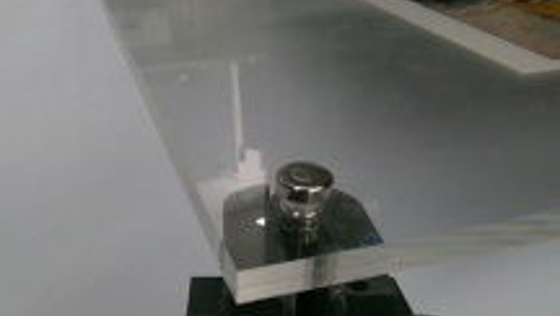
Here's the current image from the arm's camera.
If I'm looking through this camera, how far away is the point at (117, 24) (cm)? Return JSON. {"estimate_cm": 22.7}
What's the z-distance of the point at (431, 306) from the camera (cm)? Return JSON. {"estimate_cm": 15.2}
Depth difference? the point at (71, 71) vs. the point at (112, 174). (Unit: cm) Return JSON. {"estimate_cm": 3.3}
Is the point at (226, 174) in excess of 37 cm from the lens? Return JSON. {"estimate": false}
